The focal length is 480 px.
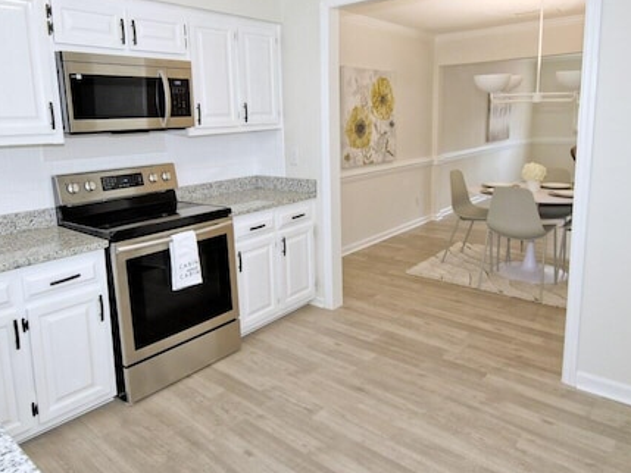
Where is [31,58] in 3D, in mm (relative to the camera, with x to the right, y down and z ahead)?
(-1374, -864, 2184)

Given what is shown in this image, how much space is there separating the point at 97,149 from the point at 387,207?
143 inches

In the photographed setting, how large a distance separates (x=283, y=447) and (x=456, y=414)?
88 centimetres

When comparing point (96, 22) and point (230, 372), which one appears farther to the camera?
point (230, 372)

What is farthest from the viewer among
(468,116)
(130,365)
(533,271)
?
(468,116)

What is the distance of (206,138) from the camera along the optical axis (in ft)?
11.3

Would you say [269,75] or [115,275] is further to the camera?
[269,75]

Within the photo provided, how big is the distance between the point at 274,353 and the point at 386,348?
0.71m

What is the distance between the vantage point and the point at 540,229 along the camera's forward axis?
3862mm

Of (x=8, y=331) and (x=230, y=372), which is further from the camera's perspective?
(x=230, y=372)

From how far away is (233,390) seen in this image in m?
2.71

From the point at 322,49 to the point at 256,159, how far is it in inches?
41.3

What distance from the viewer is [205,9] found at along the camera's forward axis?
9.57 feet

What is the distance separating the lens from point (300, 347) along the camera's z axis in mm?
3175

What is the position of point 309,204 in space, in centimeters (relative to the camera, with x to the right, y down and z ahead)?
(-5, -24, 356)

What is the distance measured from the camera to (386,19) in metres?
4.96

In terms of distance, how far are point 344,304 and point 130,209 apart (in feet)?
5.93

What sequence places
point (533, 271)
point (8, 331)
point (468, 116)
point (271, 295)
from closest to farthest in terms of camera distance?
point (8, 331) < point (271, 295) < point (533, 271) < point (468, 116)

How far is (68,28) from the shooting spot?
90.4 inches

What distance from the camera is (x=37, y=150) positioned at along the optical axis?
99.9 inches

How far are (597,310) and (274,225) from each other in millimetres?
1933

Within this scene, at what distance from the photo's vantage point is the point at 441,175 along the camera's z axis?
671 centimetres

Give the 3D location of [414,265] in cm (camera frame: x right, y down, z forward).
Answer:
(96, 27, 476)
